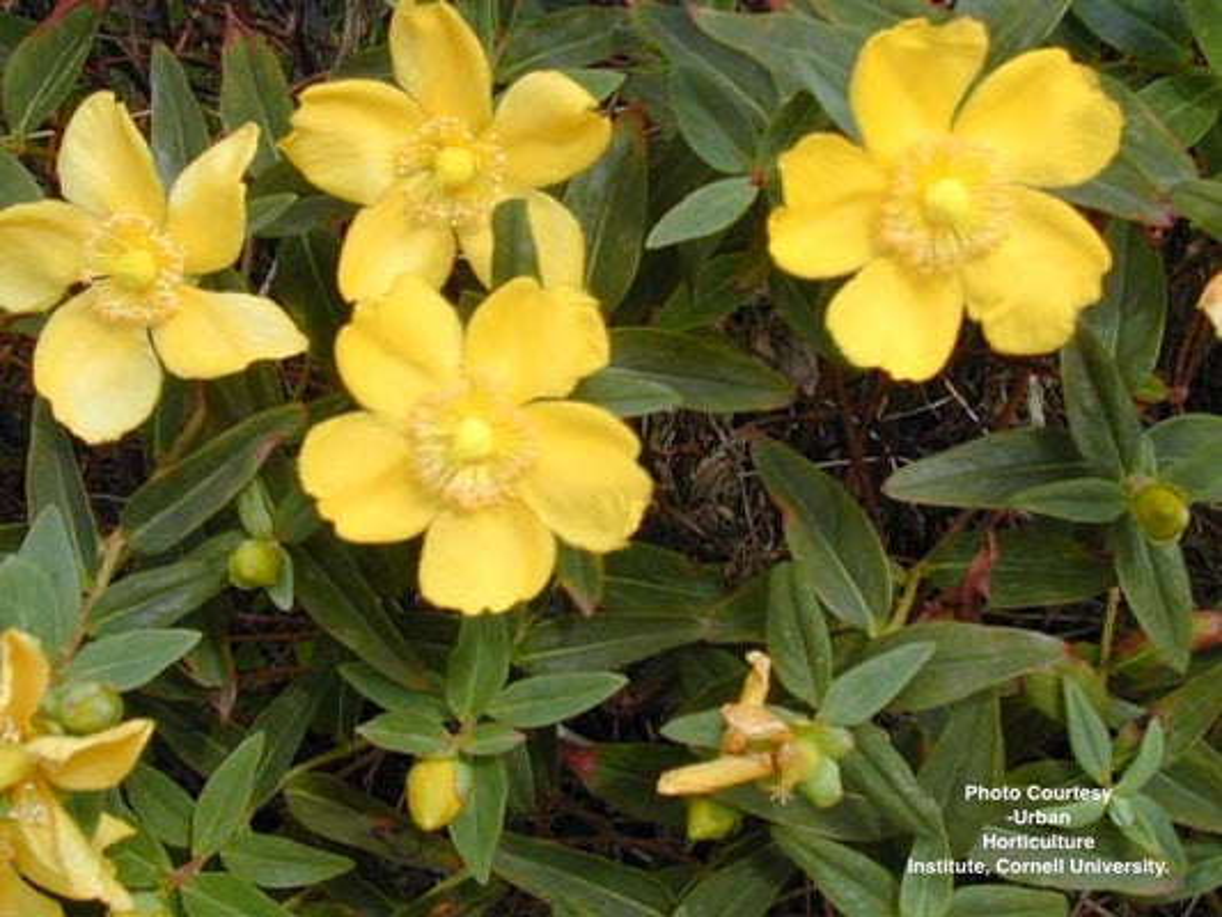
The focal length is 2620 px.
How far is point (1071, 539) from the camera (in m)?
0.43
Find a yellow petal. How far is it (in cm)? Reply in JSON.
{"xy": [1044, 120], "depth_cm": 38.9}
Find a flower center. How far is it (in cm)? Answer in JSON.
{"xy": [945, 205], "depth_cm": 38.7}
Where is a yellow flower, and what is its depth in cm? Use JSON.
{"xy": [948, 198], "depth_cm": 38.7}
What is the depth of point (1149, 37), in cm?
42.9
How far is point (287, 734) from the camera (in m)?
0.44
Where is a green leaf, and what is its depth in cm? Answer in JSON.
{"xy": [989, 468], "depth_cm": 41.7}
